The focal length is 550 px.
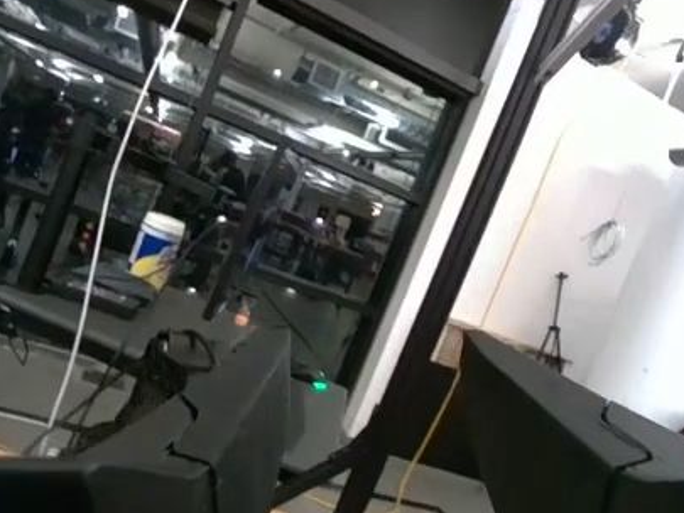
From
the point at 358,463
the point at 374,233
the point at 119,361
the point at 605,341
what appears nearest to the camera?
the point at 358,463

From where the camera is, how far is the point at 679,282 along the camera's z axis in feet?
10.18

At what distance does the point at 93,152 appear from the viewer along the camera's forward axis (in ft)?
3.72

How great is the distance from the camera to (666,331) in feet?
10.12

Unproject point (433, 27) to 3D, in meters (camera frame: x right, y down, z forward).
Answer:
(0.597, -1.513, 3.627)

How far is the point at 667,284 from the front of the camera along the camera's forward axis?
3.16 m

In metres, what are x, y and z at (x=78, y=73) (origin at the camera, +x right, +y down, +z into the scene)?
(-1.569, -1.089, 3.175)

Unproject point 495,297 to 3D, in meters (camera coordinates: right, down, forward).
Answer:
(0.990, 0.268, 3.580)

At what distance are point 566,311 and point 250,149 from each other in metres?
2.37

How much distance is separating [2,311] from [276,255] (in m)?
2.78

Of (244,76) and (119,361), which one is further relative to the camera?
(244,76)

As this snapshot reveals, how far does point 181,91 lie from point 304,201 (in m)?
1.08

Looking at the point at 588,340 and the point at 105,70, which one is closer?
the point at 105,70

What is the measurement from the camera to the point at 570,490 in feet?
0.22

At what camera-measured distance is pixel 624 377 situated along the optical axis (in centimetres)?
325.2

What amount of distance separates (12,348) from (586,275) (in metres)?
3.53

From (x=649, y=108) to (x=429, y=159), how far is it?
140.5 cm

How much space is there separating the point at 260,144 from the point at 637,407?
2.73 meters

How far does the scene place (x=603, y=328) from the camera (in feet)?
12.06

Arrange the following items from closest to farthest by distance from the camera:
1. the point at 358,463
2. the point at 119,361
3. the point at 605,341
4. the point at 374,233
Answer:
the point at 358,463 → the point at 119,361 → the point at 605,341 → the point at 374,233

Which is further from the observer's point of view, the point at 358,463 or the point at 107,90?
the point at 107,90

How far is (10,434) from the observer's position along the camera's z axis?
7.457ft

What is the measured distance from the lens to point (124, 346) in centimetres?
106.7
